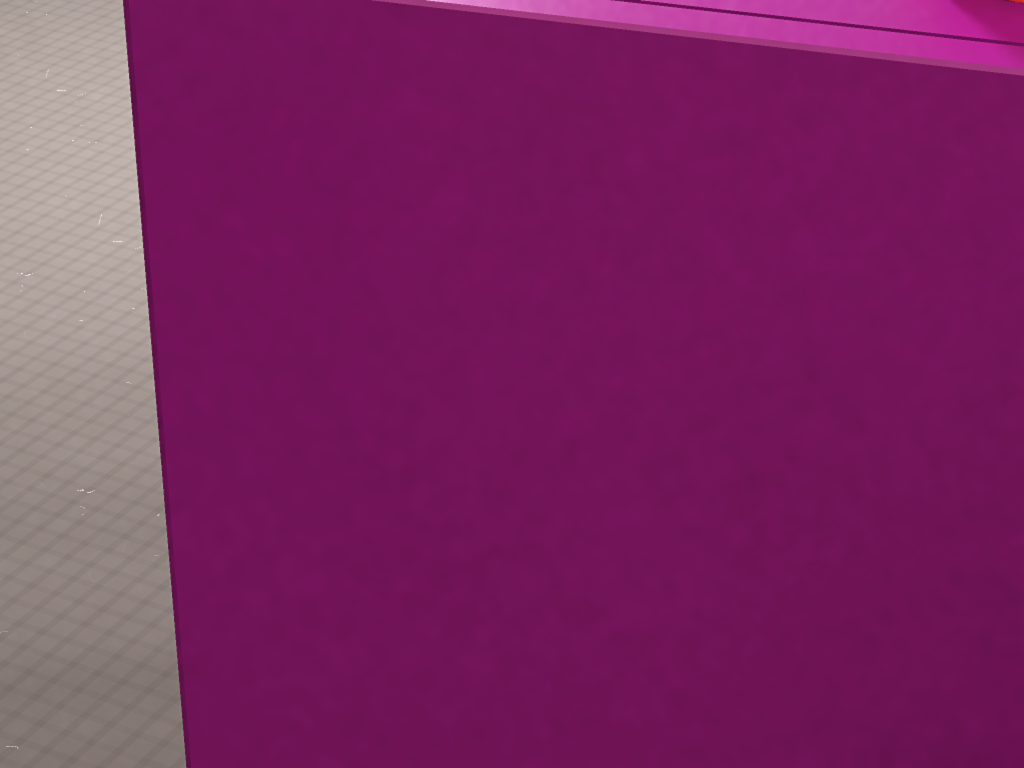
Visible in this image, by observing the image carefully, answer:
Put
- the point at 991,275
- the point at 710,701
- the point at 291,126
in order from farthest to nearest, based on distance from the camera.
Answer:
1. the point at 710,701
2. the point at 291,126
3. the point at 991,275

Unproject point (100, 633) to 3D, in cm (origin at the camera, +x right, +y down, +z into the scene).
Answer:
(-20.0, 12.2, 113.3)

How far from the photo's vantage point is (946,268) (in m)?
0.48

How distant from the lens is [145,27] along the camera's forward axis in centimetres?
50.9

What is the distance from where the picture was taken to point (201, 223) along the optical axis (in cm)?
52.9

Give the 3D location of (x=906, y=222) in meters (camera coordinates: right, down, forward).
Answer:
(0.081, -0.033, 0.476)

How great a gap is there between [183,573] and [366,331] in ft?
0.30

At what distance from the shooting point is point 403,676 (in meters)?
0.57

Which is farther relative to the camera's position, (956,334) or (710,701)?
(710,701)

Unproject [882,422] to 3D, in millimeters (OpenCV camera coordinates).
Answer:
(80, 8, 499)

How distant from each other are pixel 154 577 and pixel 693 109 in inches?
29.39

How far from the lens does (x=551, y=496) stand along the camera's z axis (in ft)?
1.75

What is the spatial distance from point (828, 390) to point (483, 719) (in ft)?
0.43

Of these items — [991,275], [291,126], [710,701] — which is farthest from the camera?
[710,701]

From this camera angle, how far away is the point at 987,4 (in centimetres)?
48.5

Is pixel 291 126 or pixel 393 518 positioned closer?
pixel 291 126

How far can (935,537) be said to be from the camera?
50.9 cm

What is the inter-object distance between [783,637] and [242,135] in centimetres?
16.7

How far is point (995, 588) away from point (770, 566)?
0.05 m

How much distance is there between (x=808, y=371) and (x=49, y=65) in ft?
4.49

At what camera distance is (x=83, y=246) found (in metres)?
1.51

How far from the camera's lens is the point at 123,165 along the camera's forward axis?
1.62 m
